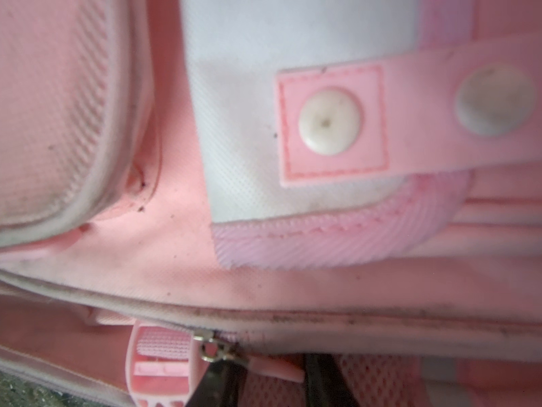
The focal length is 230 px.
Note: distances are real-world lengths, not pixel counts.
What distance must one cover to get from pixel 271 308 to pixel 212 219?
0.112 ft

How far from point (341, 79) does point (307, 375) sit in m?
0.076

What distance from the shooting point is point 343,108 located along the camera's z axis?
51 mm

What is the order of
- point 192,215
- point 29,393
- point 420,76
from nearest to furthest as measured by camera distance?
point 420,76 < point 192,215 < point 29,393

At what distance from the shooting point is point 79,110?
0.052 meters

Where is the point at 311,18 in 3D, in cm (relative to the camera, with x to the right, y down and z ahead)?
(0.8, -3.5, 4.8)

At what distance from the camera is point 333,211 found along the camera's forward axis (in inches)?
2.37

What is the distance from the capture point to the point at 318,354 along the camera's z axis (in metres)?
0.073

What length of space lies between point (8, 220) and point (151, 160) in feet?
0.134

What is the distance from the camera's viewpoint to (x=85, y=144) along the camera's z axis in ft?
0.173

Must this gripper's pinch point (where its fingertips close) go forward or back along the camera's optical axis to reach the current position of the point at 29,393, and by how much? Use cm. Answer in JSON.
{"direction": "forward", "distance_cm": 7.1}

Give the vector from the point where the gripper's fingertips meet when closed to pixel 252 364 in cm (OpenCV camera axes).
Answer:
(-0.5, -0.3, -1.8)

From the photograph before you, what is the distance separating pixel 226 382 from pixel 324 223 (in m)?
0.052

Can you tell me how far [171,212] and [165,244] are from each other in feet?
0.038

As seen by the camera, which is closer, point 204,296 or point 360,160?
point 360,160

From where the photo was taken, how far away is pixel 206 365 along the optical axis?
3.09 inches

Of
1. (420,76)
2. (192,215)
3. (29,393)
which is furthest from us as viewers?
(29,393)

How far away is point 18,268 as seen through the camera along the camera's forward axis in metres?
0.087

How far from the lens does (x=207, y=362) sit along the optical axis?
0.256 ft

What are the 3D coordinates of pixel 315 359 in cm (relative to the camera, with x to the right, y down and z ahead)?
(1.4, 4.5, 7.0)

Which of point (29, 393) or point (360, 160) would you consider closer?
point (360, 160)

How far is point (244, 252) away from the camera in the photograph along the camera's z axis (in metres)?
0.066

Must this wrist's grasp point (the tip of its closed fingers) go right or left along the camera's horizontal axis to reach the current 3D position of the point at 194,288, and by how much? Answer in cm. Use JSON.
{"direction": "left", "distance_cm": 2.4}

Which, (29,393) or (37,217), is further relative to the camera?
(29,393)

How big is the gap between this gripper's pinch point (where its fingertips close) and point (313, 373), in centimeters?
3.1

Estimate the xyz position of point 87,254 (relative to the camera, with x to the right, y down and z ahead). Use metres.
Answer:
(-0.066, 0.017, 0.082)
